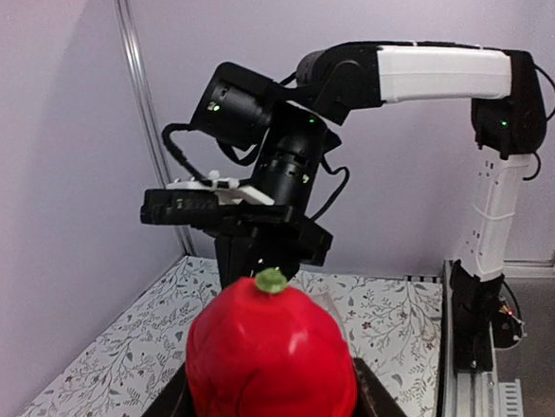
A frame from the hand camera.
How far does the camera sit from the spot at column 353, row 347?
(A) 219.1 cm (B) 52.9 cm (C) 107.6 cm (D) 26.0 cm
B
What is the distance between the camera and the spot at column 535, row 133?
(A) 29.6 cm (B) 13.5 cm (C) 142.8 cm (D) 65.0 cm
A
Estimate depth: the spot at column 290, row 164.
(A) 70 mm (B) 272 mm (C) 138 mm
B
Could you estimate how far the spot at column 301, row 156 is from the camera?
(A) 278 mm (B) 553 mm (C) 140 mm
A
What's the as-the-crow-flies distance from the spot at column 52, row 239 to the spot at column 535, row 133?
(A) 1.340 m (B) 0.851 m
B
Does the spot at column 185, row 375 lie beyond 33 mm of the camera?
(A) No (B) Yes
B
